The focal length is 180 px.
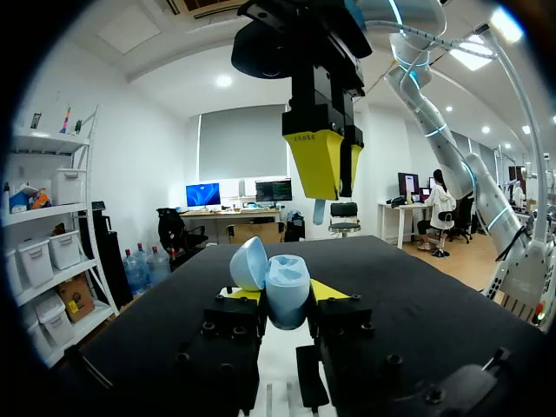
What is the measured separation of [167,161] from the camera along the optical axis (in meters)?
2.320

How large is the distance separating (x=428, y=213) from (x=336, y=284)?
3.269 metres

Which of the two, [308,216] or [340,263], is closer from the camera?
[340,263]

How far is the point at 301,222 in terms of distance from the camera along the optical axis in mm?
2529

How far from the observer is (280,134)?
9.113 feet

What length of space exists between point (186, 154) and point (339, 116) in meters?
3.425

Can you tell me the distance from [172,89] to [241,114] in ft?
4.279

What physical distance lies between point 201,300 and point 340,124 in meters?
0.355

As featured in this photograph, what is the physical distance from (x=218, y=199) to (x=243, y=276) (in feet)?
8.749

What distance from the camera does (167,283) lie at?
1.111 ft

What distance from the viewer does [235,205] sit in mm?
2563

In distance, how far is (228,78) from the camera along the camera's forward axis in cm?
181.5

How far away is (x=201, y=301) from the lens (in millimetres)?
289

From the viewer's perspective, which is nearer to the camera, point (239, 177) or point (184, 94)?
point (184, 94)

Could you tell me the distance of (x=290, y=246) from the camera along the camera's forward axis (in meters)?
0.645

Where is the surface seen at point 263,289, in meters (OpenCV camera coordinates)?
(-0.013, 0.045, 0.098)

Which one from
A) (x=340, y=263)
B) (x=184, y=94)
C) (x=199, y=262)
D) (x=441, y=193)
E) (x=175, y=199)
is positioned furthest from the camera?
(x=175, y=199)

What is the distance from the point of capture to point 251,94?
232.2 cm

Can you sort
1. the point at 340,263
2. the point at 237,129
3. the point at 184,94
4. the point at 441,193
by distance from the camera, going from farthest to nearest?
the point at 237,129 > the point at 184,94 > the point at 441,193 > the point at 340,263

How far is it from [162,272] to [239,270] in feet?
6.435

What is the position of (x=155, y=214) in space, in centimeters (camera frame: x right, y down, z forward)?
(-184.0, 2.8, 208.0)

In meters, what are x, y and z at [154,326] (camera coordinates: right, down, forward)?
(-0.211, 0.181, 0.190)

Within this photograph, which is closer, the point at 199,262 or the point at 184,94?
the point at 199,262
